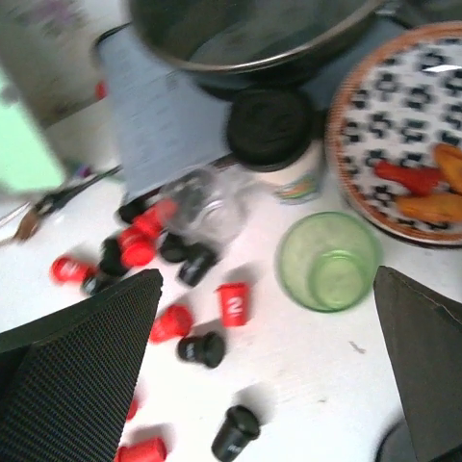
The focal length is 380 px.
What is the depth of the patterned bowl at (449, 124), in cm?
34.6
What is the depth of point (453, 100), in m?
0.360
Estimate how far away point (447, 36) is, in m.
0.345
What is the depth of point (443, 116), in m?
0.363
